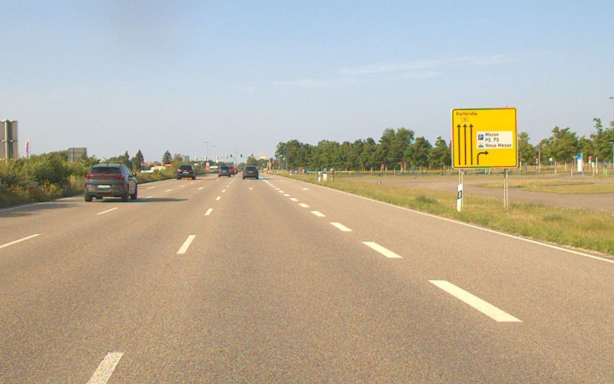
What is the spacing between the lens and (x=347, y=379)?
615 cm

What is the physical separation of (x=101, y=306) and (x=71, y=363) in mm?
2627

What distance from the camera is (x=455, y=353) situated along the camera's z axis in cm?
699

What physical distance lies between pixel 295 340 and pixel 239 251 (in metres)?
7.97

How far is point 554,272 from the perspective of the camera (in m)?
12.7

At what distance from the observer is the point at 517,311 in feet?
29.7

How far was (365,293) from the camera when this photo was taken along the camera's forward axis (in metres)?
10.2

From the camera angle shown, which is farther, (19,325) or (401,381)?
(19,325)

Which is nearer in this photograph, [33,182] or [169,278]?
[169,278]

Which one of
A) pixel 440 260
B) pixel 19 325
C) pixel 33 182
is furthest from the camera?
pixel 33 182

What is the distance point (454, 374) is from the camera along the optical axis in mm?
6287

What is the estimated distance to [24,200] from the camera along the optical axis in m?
32.9

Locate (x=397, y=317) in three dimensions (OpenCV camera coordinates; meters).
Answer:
(0.95, 1.25, 8.67)

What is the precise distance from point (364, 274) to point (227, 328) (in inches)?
180

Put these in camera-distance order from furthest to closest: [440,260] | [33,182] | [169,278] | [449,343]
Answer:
[33,182]
[440,260]
[169,278]
[449,343]

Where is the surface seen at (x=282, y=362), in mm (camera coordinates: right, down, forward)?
(-202, 1313, 6677)

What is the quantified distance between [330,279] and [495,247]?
6.26 m

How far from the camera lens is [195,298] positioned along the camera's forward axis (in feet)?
31.9

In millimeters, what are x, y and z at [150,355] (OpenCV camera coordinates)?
(-1302, 1293, 6805)

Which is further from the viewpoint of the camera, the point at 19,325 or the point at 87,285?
the point at 87,285

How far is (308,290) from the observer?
10.4m

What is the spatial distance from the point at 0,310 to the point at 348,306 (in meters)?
3.79

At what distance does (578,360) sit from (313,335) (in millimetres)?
2334
